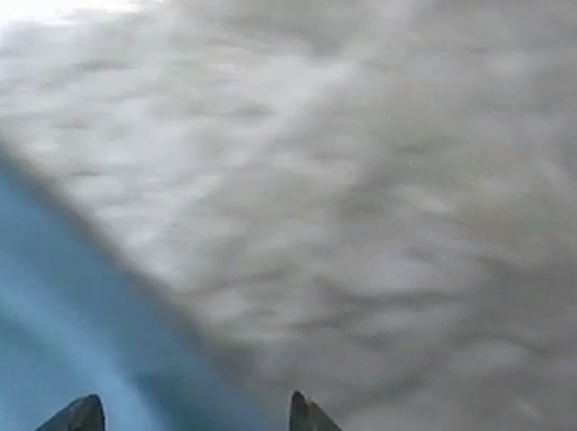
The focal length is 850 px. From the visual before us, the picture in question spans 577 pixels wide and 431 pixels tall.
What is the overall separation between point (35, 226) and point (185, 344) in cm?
3.9

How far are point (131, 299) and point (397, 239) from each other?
0.055 metres

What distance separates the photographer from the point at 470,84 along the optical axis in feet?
0.520

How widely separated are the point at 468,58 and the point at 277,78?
34mm

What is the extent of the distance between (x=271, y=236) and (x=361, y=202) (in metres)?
0.019

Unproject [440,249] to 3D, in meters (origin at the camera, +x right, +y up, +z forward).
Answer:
(0.029, -0.007, 0.165)

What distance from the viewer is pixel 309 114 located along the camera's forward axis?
16.2 cm

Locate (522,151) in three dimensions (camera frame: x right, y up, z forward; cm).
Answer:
(4.2, 1.1, 16.0)

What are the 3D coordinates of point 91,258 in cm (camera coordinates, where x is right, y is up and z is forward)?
(-4.0, -0.9, 17.0)

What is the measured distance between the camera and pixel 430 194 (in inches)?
6.41

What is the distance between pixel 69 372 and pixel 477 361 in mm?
84

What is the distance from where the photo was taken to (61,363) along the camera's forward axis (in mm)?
175

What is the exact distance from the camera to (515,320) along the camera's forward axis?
0.166 m

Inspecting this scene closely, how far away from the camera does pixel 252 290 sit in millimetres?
169

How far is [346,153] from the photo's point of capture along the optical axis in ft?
0.533

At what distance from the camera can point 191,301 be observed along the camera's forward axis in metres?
0.171

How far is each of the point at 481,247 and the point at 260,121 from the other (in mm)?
48

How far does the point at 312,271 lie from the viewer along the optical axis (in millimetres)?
167
